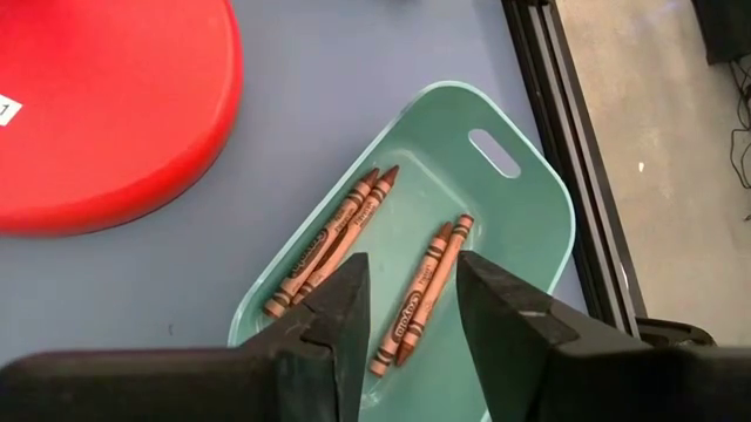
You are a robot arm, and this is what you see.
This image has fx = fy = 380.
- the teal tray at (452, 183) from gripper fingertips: 12.2 cm
